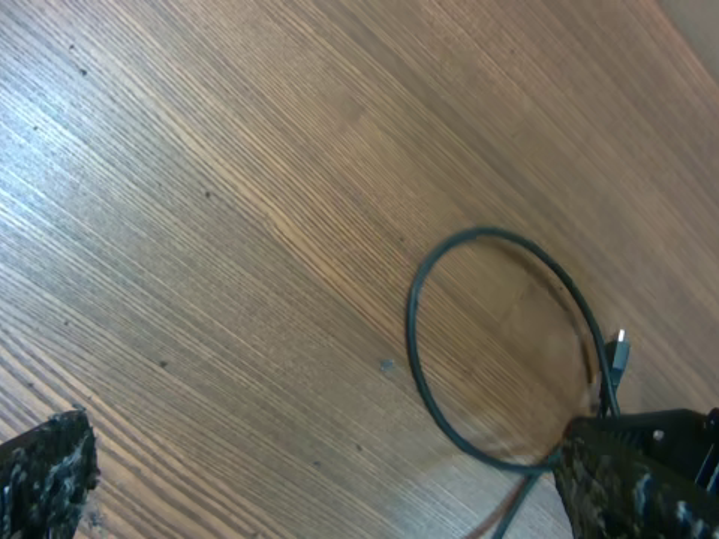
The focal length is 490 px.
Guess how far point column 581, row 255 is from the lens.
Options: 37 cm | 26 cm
37 cm
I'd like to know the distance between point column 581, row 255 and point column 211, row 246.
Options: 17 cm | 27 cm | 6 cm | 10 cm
27 cm
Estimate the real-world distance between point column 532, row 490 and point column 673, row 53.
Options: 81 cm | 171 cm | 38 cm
38 cm
